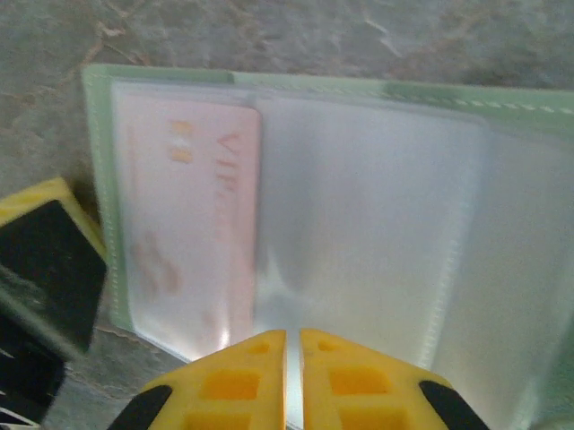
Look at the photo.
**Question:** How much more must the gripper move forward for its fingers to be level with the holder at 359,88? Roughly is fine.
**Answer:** 0.02 metres

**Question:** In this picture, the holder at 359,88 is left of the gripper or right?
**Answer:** right

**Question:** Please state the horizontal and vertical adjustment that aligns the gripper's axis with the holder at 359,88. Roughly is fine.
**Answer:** 0.02 metres to the right, 0.06 metres up

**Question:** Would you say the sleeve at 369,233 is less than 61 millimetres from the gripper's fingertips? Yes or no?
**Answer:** yes

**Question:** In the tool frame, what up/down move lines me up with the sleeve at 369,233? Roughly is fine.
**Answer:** 0.03 metres up

